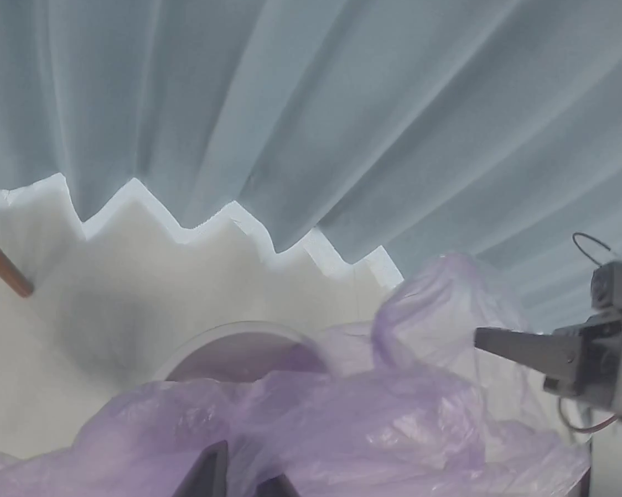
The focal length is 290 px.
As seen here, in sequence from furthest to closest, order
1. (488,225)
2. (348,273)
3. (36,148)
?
(348,273), (488,225), (36,148)

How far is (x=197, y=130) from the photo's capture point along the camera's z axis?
1.159 feet

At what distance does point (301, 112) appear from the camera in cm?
39.6

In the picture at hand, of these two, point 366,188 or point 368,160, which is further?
point 366,188

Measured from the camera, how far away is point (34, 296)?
1.018 ft

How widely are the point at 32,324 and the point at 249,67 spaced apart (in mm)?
470

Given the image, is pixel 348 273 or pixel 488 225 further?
pixel 348 273

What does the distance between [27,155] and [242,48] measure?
39.7cm

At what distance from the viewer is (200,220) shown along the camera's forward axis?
0.508 metres

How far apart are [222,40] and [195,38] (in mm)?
39

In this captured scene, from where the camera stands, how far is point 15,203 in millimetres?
353

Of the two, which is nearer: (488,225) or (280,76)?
(280,76)

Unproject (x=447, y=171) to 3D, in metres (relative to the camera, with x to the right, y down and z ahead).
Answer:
(0.214, -0.121, 0.446)

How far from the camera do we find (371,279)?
0.719 metres

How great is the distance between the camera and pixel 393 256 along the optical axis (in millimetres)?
721

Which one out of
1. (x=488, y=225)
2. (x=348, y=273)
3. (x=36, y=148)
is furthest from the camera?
(x=348, y=273)

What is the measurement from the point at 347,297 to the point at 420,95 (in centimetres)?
43.8

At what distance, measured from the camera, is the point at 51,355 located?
28.7 centimetres

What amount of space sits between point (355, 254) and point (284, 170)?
9.70 inches

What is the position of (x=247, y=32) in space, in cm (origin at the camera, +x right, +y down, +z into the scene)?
(-4.8, -21.4, 24.7)

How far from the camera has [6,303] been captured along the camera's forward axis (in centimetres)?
27.6

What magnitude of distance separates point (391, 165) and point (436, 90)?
0.187 meters

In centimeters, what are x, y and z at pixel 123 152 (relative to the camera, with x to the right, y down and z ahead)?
(-29.4, -17.0, 39.7)
